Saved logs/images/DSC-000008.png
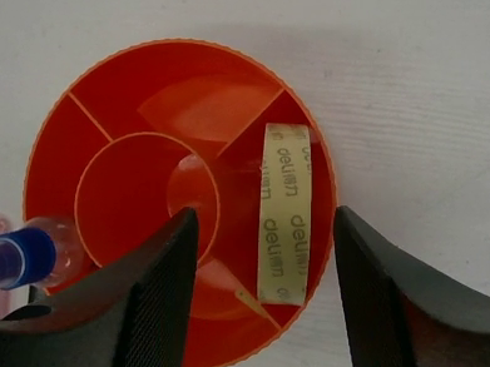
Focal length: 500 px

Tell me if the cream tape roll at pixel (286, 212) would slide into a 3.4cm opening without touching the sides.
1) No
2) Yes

2

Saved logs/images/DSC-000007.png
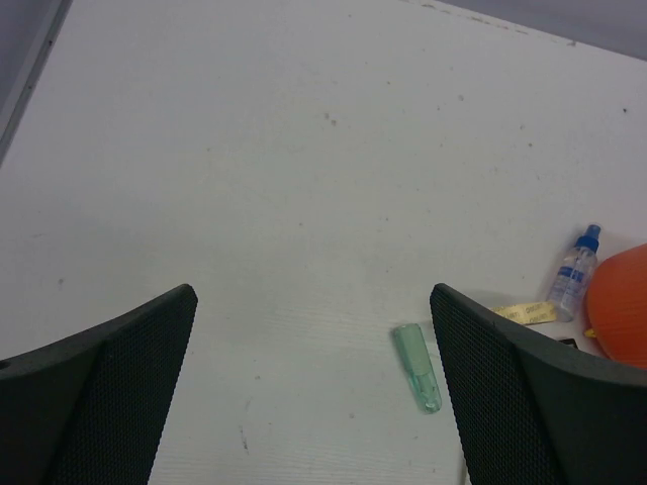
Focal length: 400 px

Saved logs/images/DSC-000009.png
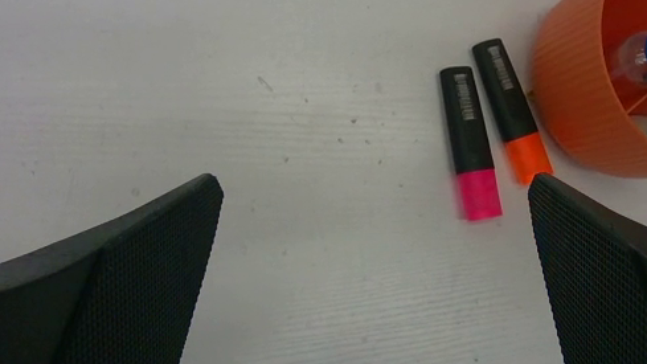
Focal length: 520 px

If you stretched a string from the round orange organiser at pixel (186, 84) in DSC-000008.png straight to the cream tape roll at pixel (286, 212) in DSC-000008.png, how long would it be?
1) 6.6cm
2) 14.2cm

2

